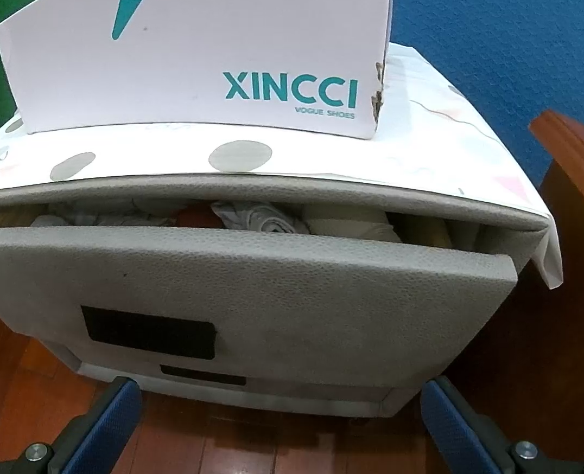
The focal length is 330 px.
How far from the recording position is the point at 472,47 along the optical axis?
41.4cm

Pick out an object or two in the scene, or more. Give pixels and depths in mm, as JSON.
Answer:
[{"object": "white cardboard shoe box", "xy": [202, 39], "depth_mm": 154}]

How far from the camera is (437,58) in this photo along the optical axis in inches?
17.44

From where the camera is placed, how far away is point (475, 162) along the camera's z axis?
172mm

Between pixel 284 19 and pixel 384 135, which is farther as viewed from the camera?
pixel 384 135

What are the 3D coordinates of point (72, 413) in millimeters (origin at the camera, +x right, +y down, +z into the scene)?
(-401, 306, 446)

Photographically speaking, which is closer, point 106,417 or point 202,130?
point 106,417

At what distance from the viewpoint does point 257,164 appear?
0.156 metres

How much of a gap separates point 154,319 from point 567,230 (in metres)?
0.324

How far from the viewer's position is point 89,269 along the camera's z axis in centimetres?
17.0

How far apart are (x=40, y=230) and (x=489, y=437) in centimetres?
24.1

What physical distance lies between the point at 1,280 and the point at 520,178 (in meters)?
0.381

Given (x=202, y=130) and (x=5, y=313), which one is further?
(x=5, y=313)

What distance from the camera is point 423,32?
42.0cm

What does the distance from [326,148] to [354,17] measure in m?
0.071

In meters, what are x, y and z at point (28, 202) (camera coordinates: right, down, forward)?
(-0.164, -0.028, 0.161)

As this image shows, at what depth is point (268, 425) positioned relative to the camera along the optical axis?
0.467 m

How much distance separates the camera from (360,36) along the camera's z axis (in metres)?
0.138
